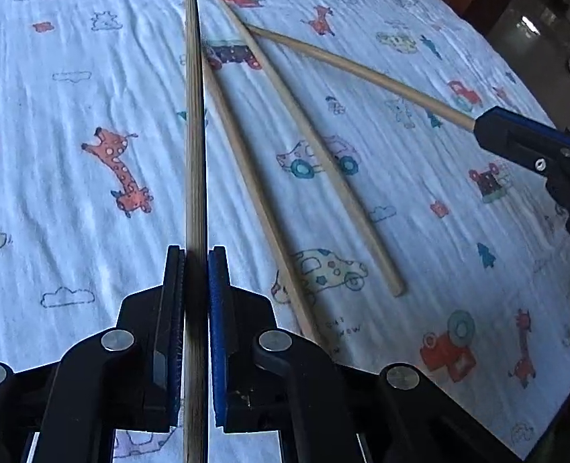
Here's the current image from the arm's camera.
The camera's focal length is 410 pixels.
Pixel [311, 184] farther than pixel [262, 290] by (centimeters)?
Depth-wise, pixel [311, 184] exceeds pixel [262, 290] by 3.7 centimeters.
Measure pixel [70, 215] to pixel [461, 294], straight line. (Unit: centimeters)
Between pixel [70, 215] and pixel [461, 294], the distance is 21.2 centimeters.
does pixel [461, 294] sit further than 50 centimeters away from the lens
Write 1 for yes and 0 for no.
0
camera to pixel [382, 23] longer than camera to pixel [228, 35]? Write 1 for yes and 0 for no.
1
